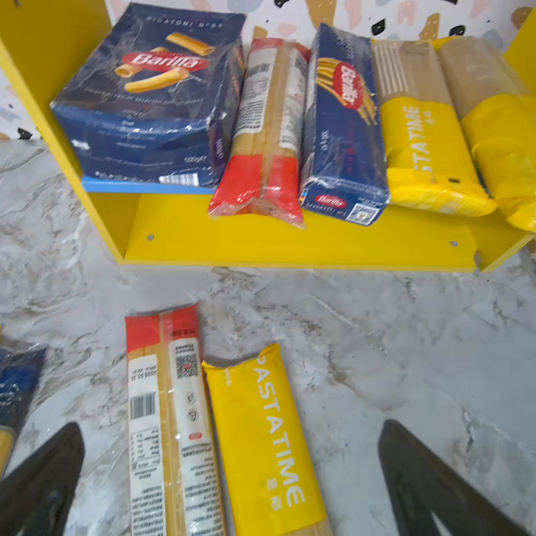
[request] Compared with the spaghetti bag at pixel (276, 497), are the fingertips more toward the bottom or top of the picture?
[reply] top
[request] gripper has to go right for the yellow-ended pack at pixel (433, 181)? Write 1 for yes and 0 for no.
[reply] 1
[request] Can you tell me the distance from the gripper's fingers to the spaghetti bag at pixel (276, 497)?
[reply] 0.228 meters
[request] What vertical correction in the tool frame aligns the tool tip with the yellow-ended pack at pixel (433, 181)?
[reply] up: 0.033 meters
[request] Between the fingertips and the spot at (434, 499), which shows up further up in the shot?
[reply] the fingertips
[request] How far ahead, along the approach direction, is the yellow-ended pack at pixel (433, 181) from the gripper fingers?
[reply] 0.193 meters
